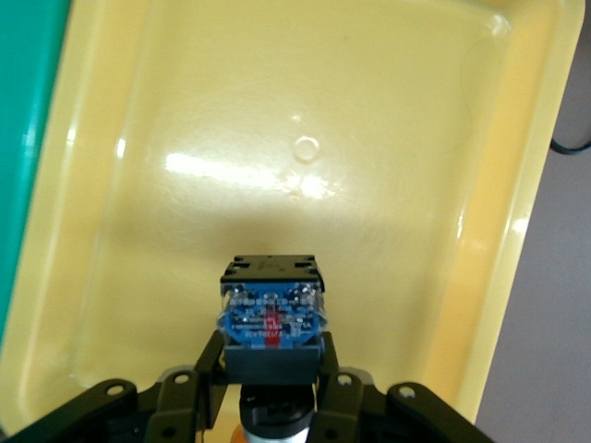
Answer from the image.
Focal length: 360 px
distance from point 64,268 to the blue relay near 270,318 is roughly 13.4 centimetres
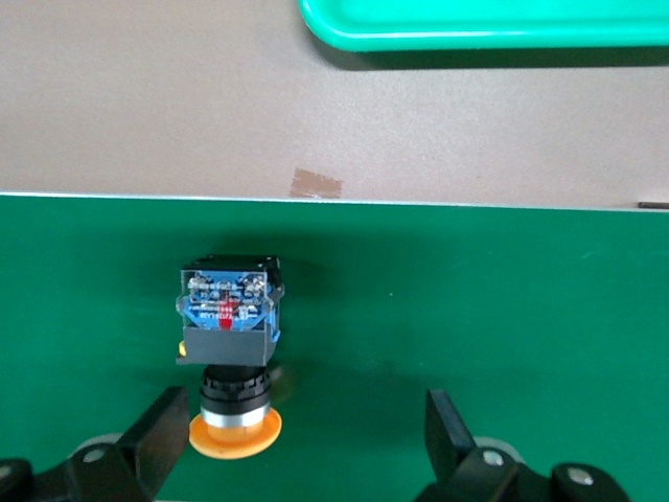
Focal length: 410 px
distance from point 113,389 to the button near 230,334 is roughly 8.0 centimetres
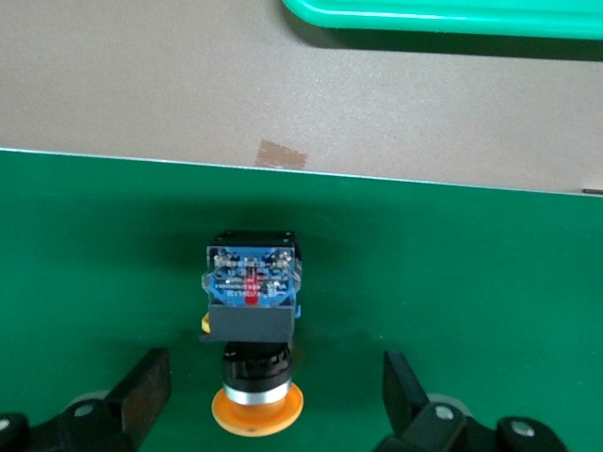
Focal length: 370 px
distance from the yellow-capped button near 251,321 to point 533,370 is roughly 13.6 centimetres
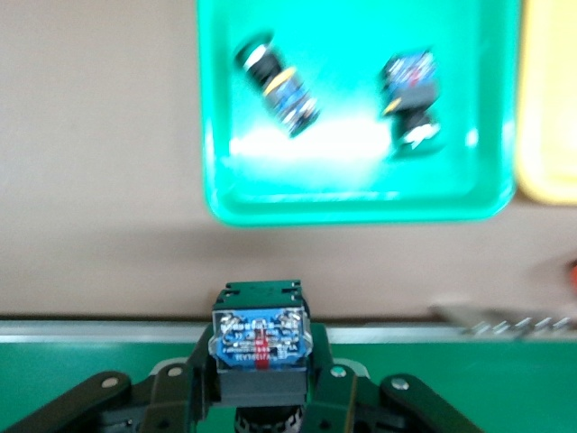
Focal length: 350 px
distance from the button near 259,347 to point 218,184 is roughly 18.5 centimetres
